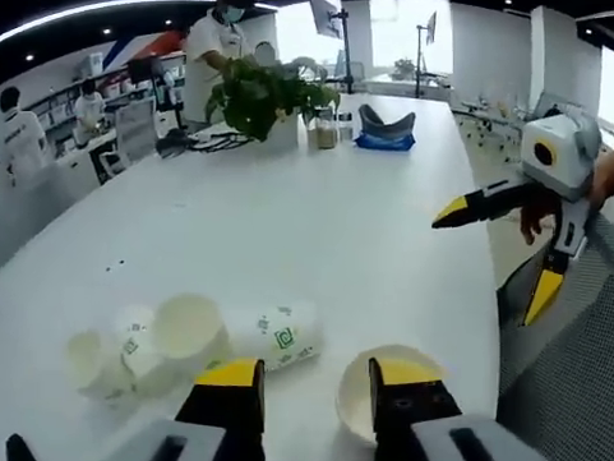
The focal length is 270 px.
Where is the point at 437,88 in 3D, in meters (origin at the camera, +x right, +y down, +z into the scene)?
(1.537, -1.696, 2.634)

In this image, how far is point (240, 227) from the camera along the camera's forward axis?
477 millimetres

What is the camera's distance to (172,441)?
0.046m

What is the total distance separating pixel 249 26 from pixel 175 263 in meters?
6.546

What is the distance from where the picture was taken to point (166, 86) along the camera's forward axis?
134.43 inches

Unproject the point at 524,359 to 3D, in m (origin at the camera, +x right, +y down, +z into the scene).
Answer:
(0.257, 0.153, 0.216)

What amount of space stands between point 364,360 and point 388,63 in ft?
18.819

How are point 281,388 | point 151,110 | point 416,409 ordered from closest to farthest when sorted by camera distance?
1. point 416,409
2. point 281,388
3. point 151,110

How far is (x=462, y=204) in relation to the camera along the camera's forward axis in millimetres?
260

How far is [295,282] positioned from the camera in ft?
1.172

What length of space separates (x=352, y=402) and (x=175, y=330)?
0.159 metres

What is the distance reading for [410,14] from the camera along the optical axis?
3738 millimetres

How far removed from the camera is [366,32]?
435.0 centimetres

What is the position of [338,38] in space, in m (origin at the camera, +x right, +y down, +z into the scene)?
(0.265, -1.669, 1.918)

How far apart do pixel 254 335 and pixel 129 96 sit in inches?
203.05

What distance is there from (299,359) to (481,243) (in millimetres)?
341

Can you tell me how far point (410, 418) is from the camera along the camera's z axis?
0.209 ft

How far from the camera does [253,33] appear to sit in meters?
4.874

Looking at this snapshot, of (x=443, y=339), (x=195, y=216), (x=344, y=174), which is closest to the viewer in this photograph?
(x=443, y=339)

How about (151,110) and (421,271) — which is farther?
(151,110)

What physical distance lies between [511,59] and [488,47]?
1.610 feet

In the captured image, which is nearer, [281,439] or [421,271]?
[281,439]

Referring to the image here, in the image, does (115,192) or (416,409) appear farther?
(115,192)
